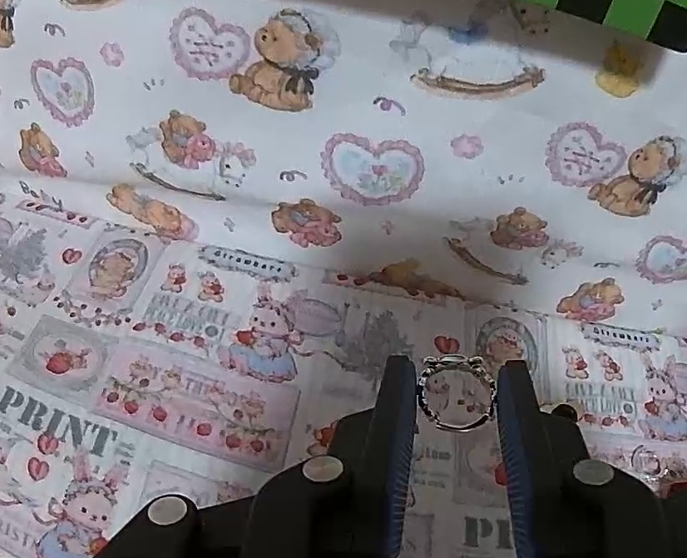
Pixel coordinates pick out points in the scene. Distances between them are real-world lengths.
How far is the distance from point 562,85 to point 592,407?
0.428ft

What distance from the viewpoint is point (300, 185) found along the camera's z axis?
19.0 centimetres

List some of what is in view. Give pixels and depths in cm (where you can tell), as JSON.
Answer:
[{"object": "patterned cloth", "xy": [37, 435], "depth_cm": 15.4}, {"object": "silver ring", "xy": [455, 406]}]

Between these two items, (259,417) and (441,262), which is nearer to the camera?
(259,417)

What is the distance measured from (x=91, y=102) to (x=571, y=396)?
0.227m

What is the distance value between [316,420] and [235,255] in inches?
3.28

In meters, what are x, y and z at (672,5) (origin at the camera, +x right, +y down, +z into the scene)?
(0.079, -0.068, 0.094)

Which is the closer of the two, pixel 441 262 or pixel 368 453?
pixel 368 453

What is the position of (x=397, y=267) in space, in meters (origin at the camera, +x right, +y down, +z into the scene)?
(0.023, -0.005, 0.215)

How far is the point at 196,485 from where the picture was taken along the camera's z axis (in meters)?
0.155

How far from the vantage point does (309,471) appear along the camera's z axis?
81 mm

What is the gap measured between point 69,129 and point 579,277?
0.226 metres

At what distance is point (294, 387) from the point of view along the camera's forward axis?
0.186 meters

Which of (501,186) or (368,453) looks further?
(501,186)

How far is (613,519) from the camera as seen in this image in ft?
0.202

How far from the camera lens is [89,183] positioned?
213 mm

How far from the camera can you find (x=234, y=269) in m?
0.218

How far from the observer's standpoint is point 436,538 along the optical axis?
15.2cm
